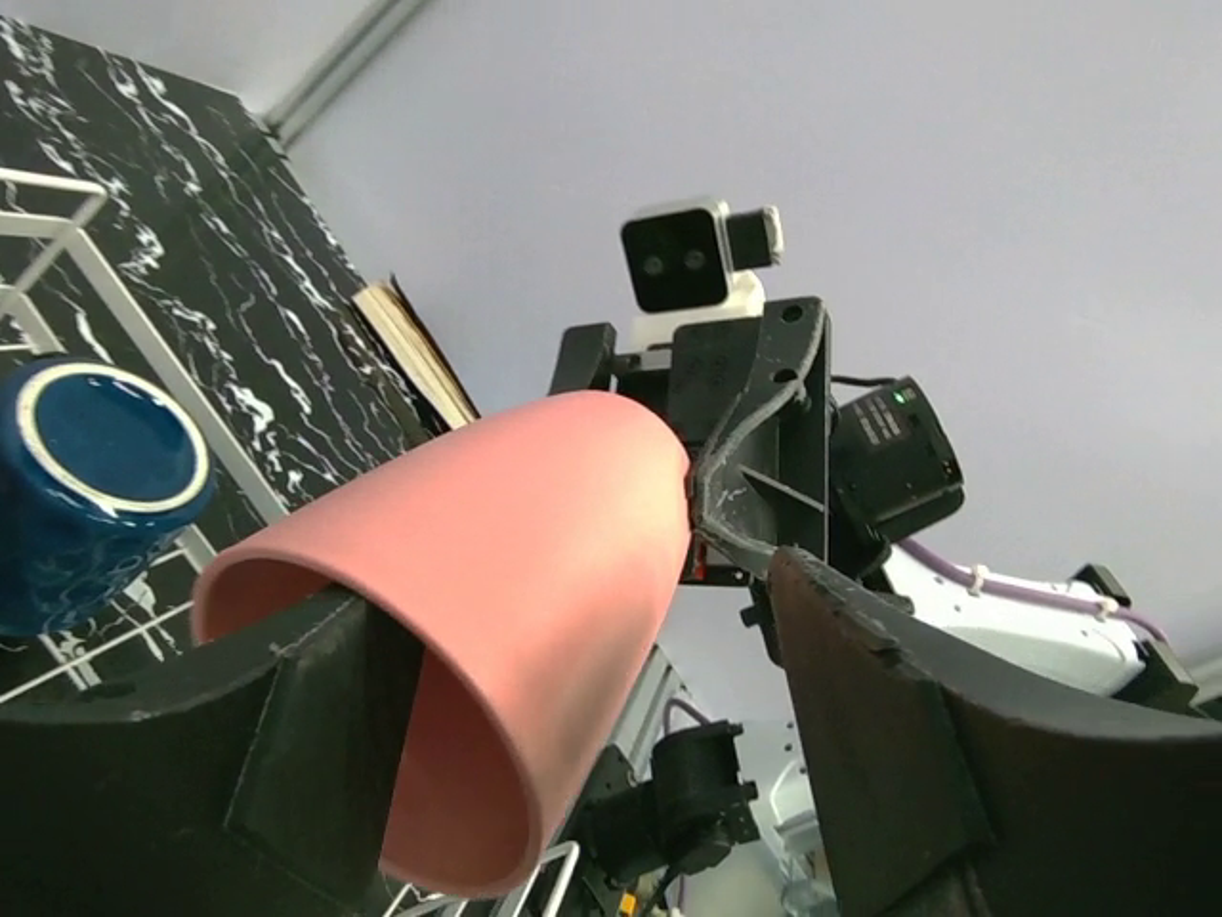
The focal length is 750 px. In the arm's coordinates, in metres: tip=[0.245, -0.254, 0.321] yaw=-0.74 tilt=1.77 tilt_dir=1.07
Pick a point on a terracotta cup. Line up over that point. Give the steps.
Terracotta cup: at (524, 539)
Going straight down, the gripper lands: below the image
Offset right in the image ≈ -0.020 m
Offset up in the image ≈ -0.010 m (measured in the arm's xy plane; from this camera angle, the point appears above the landing spot)
Image right, in the arm's axes = (cos(yaw), sin(yaw)) = (cos(-0.74), sin(-0.74)) = (0.738, -0.674)
Image up, in the arm's axes = (-sin(yaw), cos(yaw)) = (0.674, 0.738)
Move = offset right × image right + offset up × image up = -0.020 × (0.738, -0.674) + (-0.010) × (0.674, 0.738) = (-0.022, 0.006) m
Target = tip + move = (0.245, -0.254) + (-0.022, 0.006) = (0.223, -0.248) m
Length of the move = √((-0.022)² + 0.006²) = 0.023 m
Lined up before moving (within 0.02 m)? 0.023 ≥ 0.02, so no
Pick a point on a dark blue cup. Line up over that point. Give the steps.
Dark blue cup: at (104, 459)
Going straight down, the gripper lands: below the image
Offset right in the image ≈ -0.083 m
Offset up in the image ≈ 0.123 m
Image right, in the arm's axes = (cos(yaw), sin(yaw)) = (cos(-0.74), sin(-0.74)) = (0.738, -0.674)
Image up, in the arm's axes = (-sin(yaw), cos(yaw)) = (0.674, 0.738)
Move = offset right × image right + offset up × image up = -0.083 × (0.738, -0.674) + 0.123 × (0.674, 0.738) = (0.022, 0.147) m
Target = tip + move = (0.245, -0.254) + (0.022, 0.147) = (0.267, -0.107) m
Length of the move = √(0.022² + 0.147²) = 0.149 m
Lined up before moving (within 0.02 m)? 0.149 ≥ 0.02, so no
